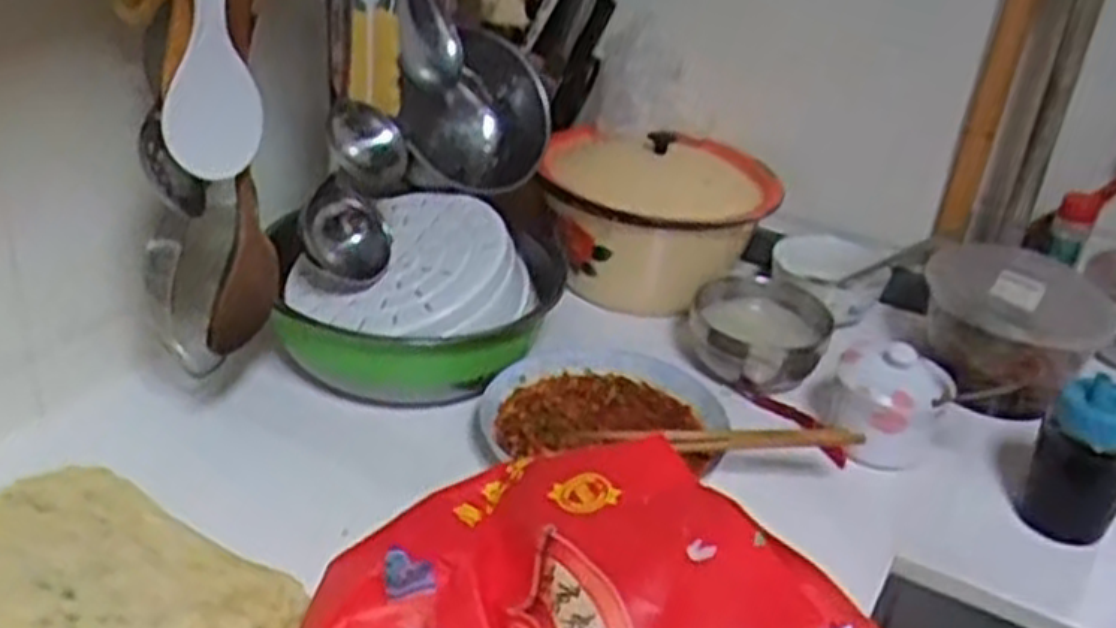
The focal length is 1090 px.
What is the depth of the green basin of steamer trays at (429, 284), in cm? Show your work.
Opposite edges: (280, 294), (561, 294)
Real span ≈ 24.8 cm
Span in the image = 561 - 280 = 281 px
Distance = focal length × real span / span in the image = 1090 × 24.8 / 281 = 96.2 cm
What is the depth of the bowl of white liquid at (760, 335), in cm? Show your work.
Opposite edges: (687, 329), (834, 329)
Real span ≈ 13.9 cm
Span in the image = 834 - 687 = 147 px
Distance = focal length × real span / span in the image = 1090 × 13.9 / 147 = 103.1 cm
